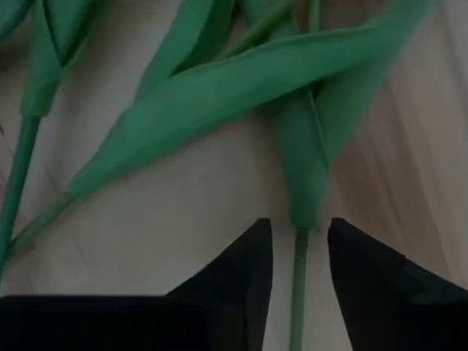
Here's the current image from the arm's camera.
Operator: Need to move the gripper away from the thin green tulip stem at <30, 123> — which way sideways should it go?
Robot: Right.
Operator: For the gripper to avoid the thin green tulip stem at <30, 123>, is the correct image-space direction down or up?
Robot: Down.
